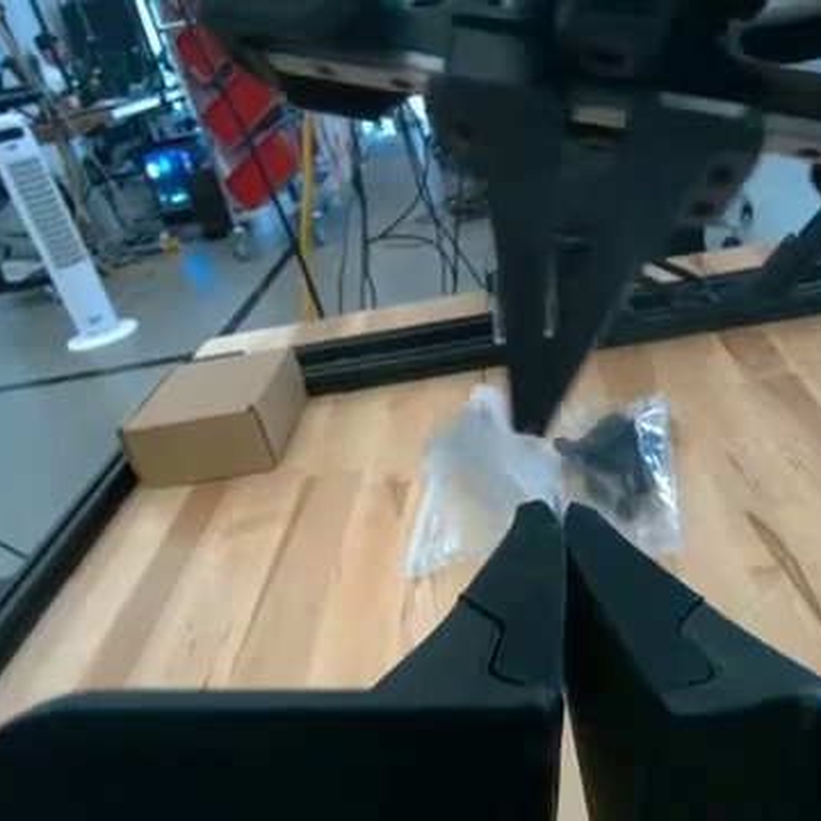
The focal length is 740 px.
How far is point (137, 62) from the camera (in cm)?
373.2
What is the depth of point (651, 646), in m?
0.065
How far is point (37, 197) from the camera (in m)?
2.874
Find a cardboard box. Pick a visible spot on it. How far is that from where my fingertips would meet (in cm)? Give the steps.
Where the fingertips would meet: at (562, 547), depth ≈ 11.0 cm
Cardboard box: at (206, 432), depth ≈ 52.2 cm
Ahead = object depth − fingertip depth = 52.2 − 11.0 = 41.2 cm
Right of the fingertips ≈ -21.3 cm
Down from the fingertips ≈ -0.9 cm
Total distance = √(ahead² + right² + down²) = √(41.2² + (-21.3)² + (-0.9)²) = 46.4 cm
